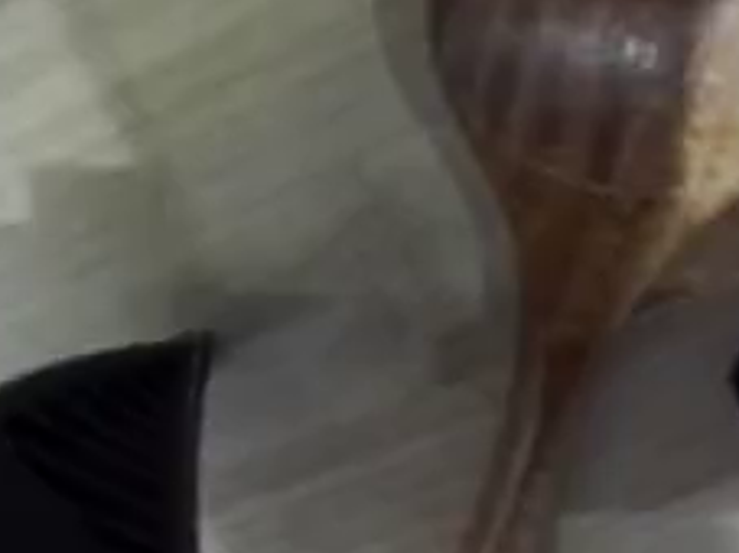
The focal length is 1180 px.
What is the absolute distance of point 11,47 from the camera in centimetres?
17.8

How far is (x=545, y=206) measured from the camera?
0.19m

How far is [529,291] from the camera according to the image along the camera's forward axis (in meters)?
0.20

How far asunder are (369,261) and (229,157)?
3.0 centimetres

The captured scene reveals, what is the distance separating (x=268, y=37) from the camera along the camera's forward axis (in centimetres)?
18.3

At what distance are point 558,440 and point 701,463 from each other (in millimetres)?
31

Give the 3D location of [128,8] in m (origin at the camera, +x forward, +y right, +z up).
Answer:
(0.178, -0.037, 0.041)

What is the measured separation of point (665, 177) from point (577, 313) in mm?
27

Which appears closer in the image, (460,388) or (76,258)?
(76,258)

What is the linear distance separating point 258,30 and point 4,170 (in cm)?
4.7

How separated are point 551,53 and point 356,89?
0.100ft

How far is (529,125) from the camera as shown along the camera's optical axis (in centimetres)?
18.4

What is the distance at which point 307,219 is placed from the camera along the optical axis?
0.20 meters

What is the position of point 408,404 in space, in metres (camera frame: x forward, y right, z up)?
(0.217, 0.007, -0.023)

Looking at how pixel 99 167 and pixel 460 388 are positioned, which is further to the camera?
pixel 460 388

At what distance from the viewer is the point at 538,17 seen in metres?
0.18

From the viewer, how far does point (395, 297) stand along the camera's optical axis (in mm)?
206

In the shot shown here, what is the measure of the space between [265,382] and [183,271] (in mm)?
26

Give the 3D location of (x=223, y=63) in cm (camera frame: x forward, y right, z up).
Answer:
(18.4, -2.3, 3.3)

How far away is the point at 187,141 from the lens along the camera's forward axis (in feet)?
0.62
